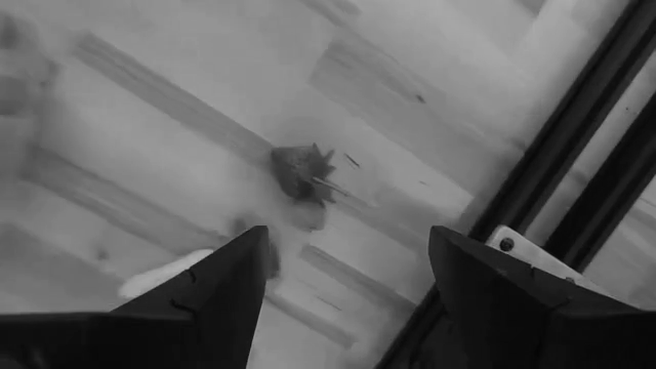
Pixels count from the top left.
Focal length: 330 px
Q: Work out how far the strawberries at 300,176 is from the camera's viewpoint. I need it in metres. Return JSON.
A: {"result_m": 0.203}
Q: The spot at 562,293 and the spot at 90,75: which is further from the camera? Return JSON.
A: {"result": "spot at 90,75"}
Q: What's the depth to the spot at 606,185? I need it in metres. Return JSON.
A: {"result_m": 0.227}
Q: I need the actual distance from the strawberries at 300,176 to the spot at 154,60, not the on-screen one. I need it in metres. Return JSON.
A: {"result_m": 0.114}
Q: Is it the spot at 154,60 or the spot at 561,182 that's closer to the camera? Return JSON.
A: {"result": "spot at 154,60"}
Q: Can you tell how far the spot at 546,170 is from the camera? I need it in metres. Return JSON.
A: {"result_m": 0.215}
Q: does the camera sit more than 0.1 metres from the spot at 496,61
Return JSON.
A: {"result": true}
